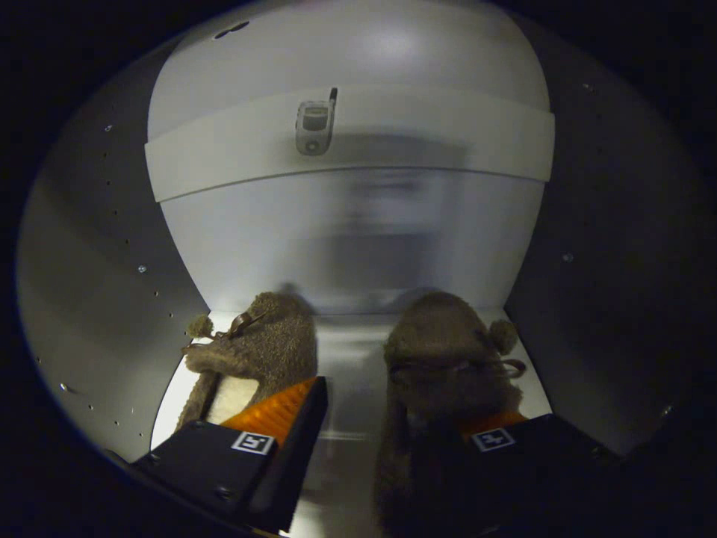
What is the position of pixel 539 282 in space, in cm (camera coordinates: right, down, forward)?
(14.4, 1.1, 15.7)

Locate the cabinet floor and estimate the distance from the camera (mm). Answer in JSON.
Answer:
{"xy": [350, 373], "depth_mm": 170}

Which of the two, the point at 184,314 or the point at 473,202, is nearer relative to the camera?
the point at 473,202

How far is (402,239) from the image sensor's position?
17.8cm

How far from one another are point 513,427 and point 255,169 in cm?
21.5

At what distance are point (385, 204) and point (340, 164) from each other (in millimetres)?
44

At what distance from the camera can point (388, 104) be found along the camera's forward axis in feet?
0.38

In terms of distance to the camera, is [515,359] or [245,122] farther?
[515,359]

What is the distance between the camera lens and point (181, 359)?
185mm

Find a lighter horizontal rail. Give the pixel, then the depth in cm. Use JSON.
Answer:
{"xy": [414, 137], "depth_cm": 12.9}

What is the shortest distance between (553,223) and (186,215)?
29.5cm

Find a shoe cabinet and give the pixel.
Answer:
(115, 246)

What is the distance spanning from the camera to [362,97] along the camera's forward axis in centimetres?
11.4

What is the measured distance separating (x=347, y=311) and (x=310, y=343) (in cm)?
5.9

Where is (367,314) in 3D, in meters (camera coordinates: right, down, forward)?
(0.009, 0.050, 0.230)

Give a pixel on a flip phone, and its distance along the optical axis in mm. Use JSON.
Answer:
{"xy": [314, 125], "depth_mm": 128}

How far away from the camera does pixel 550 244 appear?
140 mm

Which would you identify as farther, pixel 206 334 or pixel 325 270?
pixel 325 270

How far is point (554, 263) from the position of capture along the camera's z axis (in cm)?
13.7

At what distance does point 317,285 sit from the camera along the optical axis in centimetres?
21.3

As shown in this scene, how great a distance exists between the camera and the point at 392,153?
13.7 centimetres
